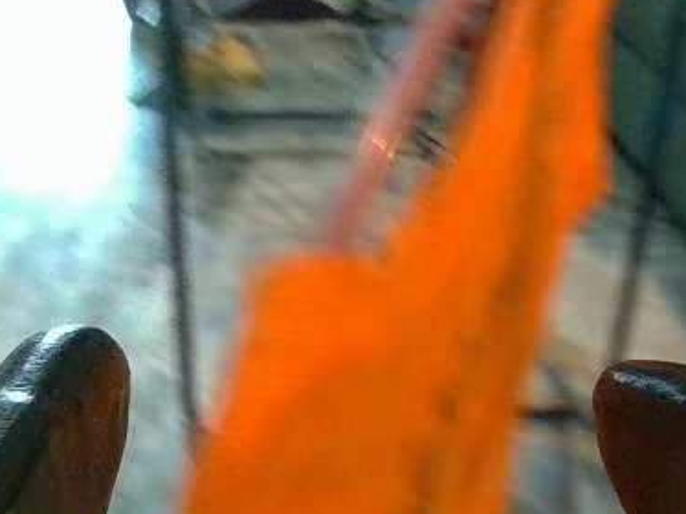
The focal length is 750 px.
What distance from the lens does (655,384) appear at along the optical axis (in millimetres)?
86

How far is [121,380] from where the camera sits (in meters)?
0.095

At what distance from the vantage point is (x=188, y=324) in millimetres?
834

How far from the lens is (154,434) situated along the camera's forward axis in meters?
0.912

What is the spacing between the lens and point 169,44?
0.759 m

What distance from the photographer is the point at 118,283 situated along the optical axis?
1.109m
